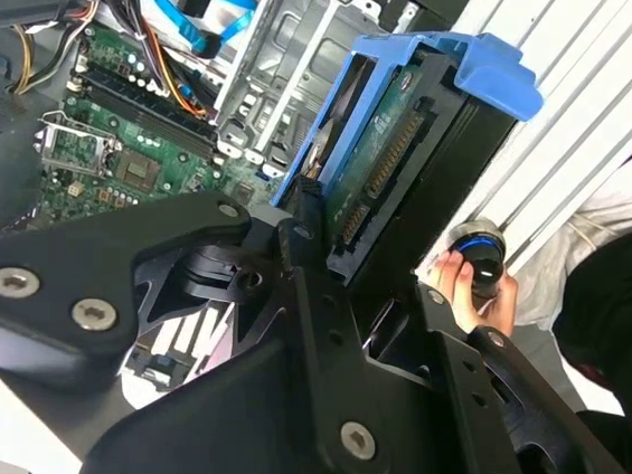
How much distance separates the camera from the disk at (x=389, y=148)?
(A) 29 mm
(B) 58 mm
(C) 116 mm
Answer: C
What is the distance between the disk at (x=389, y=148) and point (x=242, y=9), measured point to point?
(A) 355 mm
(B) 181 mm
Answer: A
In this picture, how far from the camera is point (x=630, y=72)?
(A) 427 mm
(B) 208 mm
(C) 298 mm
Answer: A
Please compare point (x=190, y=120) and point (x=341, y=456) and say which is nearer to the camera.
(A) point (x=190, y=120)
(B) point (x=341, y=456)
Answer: B
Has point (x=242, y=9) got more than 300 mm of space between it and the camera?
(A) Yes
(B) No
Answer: A
